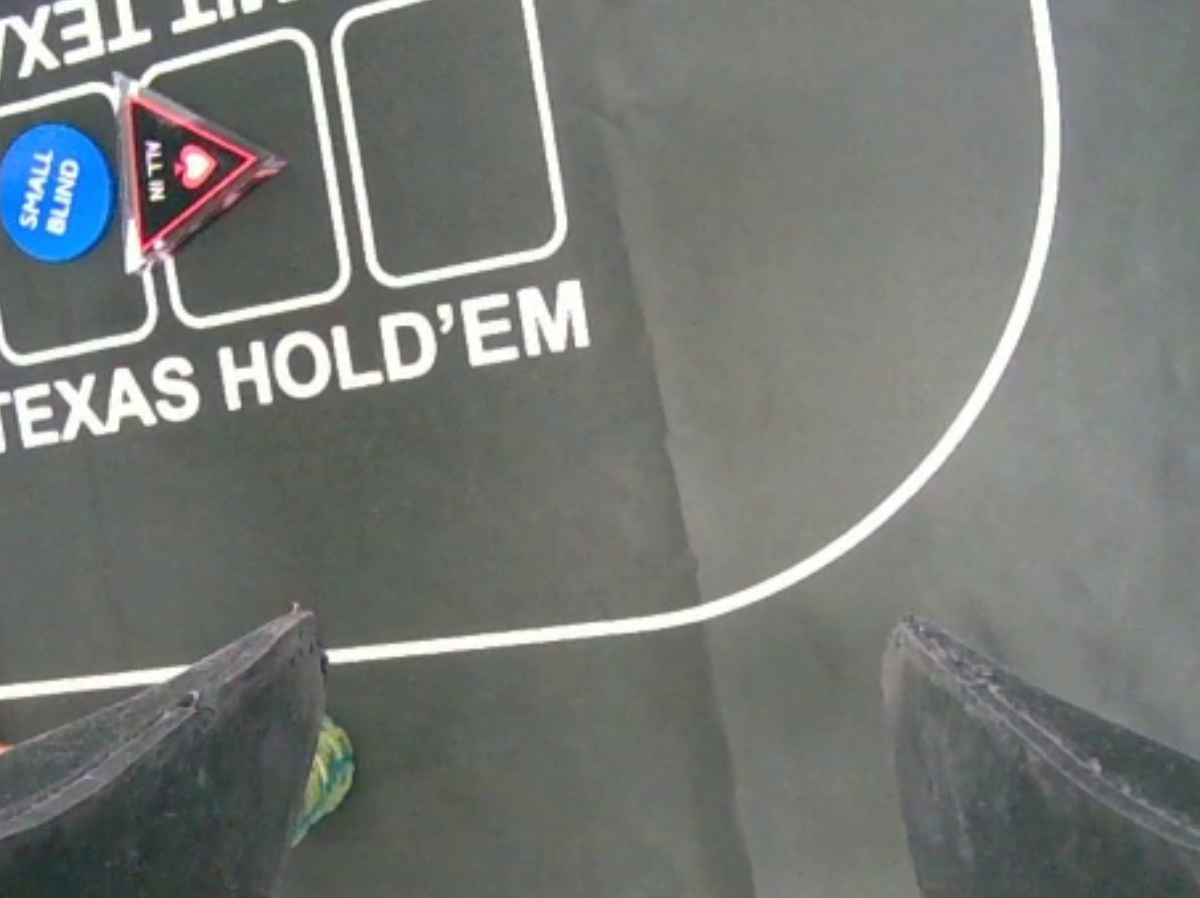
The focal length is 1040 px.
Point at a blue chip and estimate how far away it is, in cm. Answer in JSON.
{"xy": [56, 176], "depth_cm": 37.9}
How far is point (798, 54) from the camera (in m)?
0.318
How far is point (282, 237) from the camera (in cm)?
36.4
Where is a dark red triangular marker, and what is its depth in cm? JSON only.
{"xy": [186, 165], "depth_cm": 36.4}
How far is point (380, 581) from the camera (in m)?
0.368
